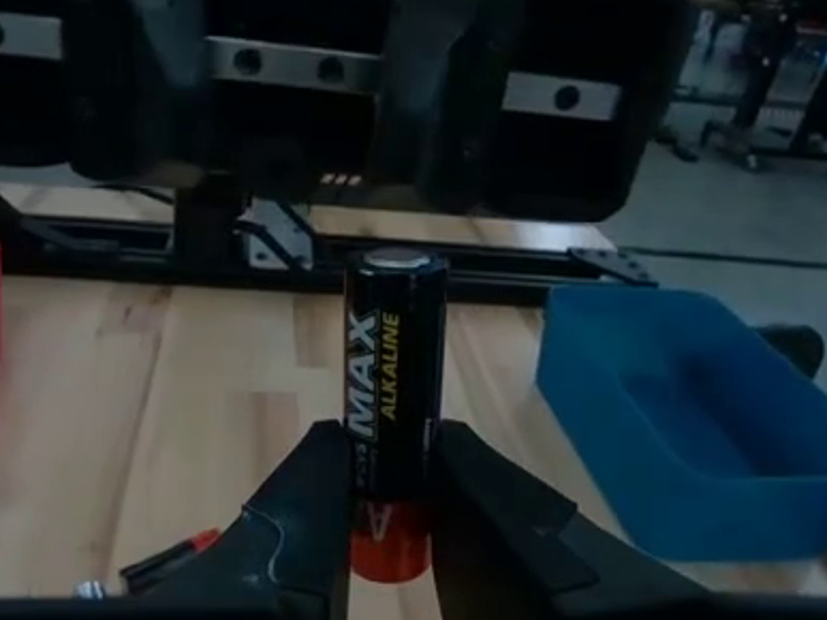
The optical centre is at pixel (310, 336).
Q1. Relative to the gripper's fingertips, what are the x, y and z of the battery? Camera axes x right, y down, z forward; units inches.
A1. (0.0, -1.0, -0.9)

